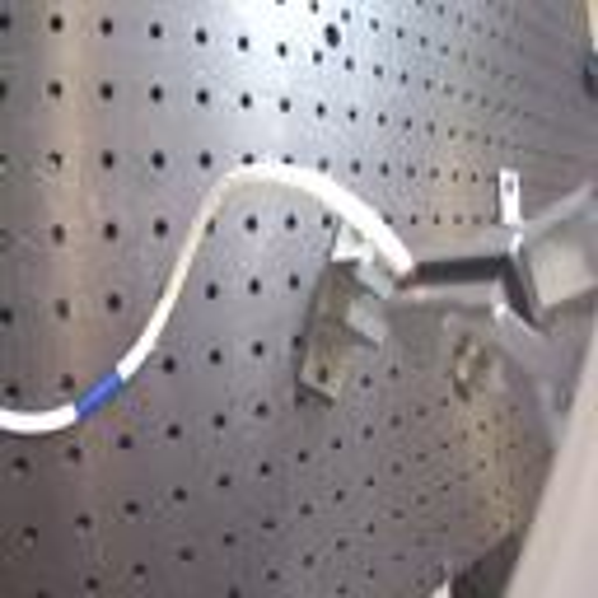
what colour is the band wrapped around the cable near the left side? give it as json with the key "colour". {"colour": "blue"}
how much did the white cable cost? can't tell from a photo
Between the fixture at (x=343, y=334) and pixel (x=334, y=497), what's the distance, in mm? ~75 millimetres
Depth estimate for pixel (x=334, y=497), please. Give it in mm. ~285 millimetres
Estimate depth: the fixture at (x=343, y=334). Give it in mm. ~275 millimetres
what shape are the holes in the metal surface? the holes are round.
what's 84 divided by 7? it's 12
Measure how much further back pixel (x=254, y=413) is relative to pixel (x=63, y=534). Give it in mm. ~58 millimetres
